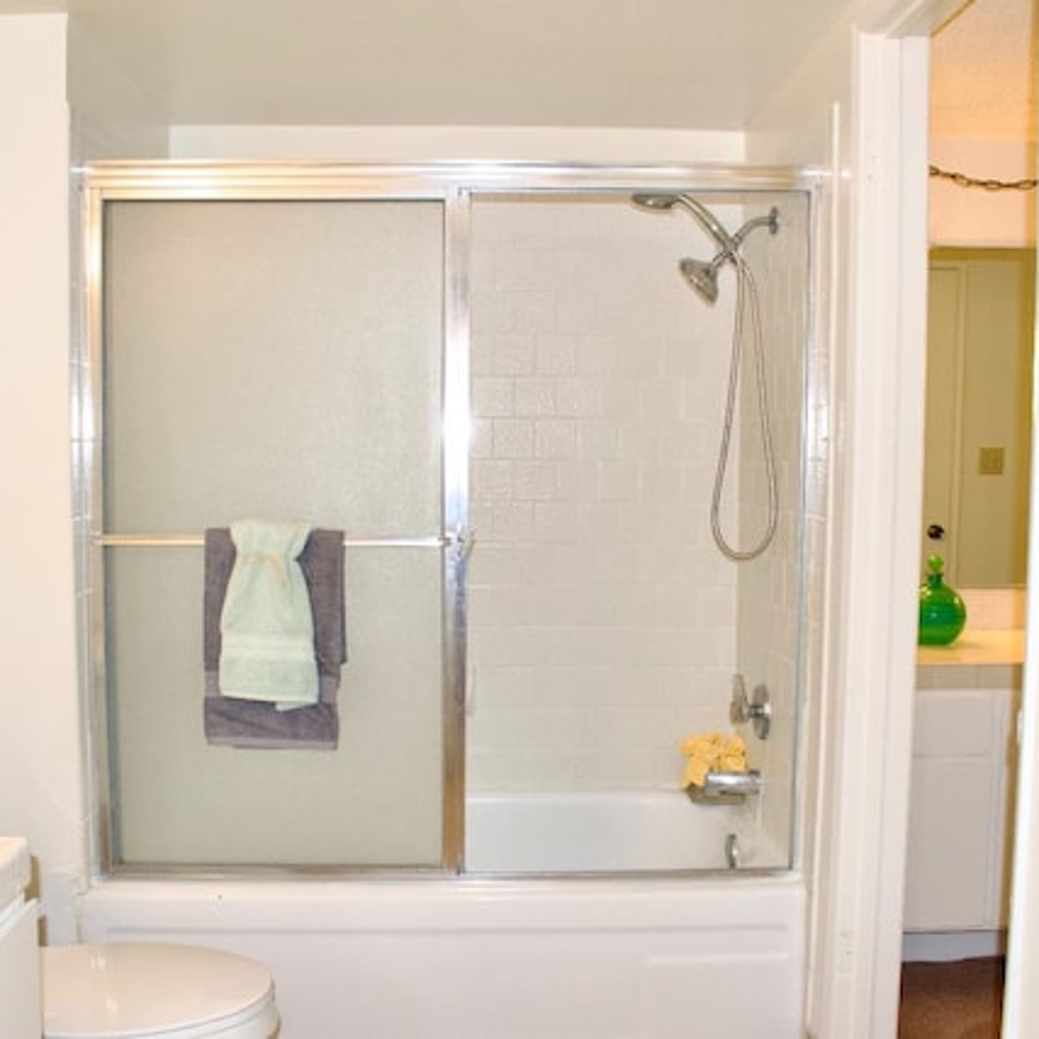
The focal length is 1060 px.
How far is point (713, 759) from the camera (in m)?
3.012
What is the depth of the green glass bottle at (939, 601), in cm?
308.0
